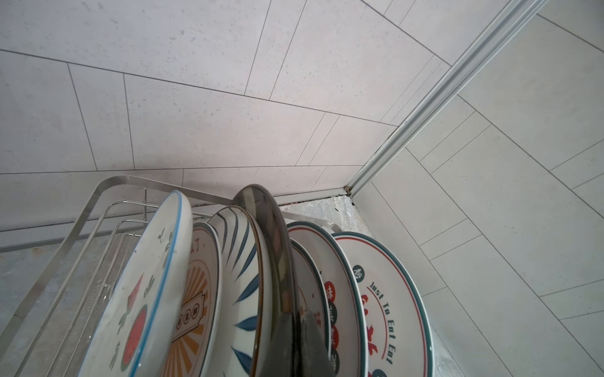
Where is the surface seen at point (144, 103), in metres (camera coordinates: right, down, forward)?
(-0.156, -0.100, 0.227)

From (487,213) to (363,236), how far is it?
359 mm

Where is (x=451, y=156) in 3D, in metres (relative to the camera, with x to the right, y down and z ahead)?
(0.345, -0.094, 0.453)

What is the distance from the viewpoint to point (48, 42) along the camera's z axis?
16.4 cm

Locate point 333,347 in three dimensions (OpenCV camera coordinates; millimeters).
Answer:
(32, 100, 157)

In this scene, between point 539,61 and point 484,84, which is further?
point 484,84

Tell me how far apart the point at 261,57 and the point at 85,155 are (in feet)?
0.74

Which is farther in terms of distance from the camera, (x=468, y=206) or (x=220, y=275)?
(x=468, y=206)

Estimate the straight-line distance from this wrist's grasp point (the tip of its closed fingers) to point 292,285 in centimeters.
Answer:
1.5

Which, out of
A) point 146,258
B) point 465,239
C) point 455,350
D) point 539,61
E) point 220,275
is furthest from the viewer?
point 455,350

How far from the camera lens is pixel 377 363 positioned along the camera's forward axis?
202 millimetres

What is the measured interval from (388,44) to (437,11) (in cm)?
7.5

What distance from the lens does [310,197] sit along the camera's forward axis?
0.54 m

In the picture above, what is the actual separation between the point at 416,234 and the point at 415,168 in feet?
0.49

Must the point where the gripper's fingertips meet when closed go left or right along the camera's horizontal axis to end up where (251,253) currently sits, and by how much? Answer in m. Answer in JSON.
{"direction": "left", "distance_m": 0.023}

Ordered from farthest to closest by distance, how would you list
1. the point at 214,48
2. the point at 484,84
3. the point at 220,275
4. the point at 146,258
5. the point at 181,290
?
the point at 484,84 → the point at 214,48 → the point at 146,258 → the point at 220,275 → the point at 181,290

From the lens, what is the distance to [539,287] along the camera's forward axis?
0.37 m

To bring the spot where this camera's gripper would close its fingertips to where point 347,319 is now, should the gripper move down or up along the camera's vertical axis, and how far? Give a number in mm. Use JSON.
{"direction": "down", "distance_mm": 29}

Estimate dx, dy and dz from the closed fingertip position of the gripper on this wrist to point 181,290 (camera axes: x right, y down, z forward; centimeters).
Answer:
(-5.5, -0.9, 1.5)

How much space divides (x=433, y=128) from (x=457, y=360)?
0.49 meters

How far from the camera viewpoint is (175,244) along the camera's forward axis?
116mm

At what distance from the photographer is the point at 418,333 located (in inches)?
7.35

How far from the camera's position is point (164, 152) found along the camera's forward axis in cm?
28.3

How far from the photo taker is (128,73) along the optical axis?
20.2 cm

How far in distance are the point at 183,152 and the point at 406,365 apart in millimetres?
341

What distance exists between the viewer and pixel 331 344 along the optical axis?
15.8 centimetres

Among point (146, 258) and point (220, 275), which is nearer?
point (220, 275)
